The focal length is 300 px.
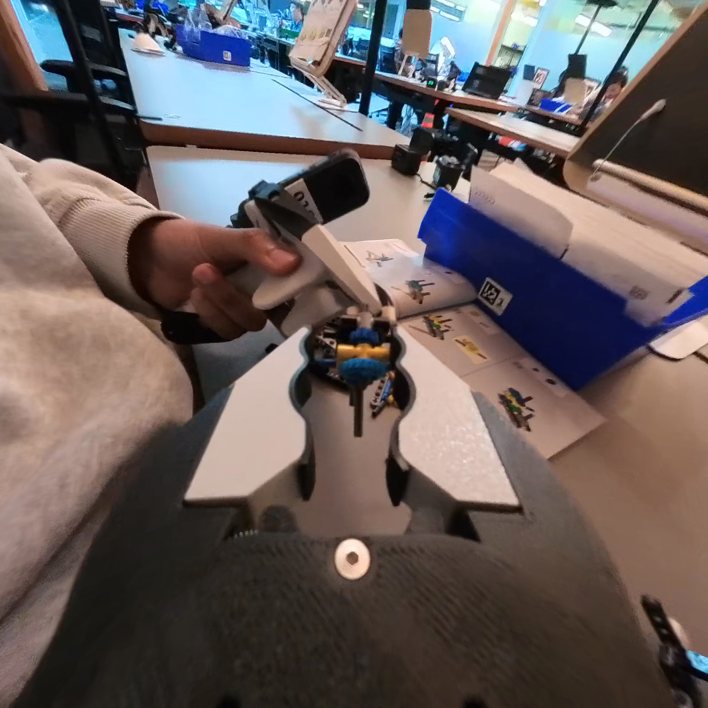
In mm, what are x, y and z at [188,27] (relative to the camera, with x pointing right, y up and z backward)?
(-776, 1529, -1390)

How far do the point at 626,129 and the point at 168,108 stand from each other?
2.923 ft

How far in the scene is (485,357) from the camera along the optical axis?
0.316 m

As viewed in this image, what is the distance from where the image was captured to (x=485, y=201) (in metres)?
0.337

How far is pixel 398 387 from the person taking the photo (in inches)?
4.33

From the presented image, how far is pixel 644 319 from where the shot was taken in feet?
0.812

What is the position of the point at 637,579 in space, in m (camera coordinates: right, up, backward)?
(0.185, -0.147, -0.194)

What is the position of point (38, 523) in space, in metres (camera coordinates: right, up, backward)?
(-0.119, -0.064, -0.112)

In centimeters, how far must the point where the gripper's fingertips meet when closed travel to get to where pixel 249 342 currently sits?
16.0

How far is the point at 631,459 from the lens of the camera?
10.27 inches

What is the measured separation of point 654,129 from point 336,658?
0.582 meters

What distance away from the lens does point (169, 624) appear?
43mm

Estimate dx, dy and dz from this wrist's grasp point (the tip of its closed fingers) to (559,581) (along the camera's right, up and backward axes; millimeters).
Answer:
(35, -53, 102)

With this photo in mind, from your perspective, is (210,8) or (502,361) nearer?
(502,361)

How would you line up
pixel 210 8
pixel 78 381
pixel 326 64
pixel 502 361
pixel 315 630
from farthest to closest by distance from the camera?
1. pixel 210 8
2. pixel 326 64
3. pixel 502 361
4. pixel 78 381
5. pixel 315 630

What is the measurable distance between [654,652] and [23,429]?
0.344 meters

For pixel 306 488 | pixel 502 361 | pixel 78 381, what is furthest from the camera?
pixel 502 361

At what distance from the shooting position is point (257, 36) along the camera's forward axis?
4244 mm

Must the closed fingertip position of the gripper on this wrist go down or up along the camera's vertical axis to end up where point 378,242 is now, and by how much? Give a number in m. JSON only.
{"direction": "up", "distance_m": 0.161}

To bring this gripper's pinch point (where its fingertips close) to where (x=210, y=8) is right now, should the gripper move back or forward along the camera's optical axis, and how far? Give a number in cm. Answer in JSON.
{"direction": "forward", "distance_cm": 152.7}

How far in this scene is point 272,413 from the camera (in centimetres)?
8.4

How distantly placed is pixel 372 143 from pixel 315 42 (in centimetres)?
56.7

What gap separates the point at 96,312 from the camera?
0.171 m

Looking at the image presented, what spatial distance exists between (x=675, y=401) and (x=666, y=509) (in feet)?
0.520

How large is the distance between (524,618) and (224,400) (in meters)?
0.082

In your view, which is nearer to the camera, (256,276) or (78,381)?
(78,381)

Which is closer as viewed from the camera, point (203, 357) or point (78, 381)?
point (78, 381)
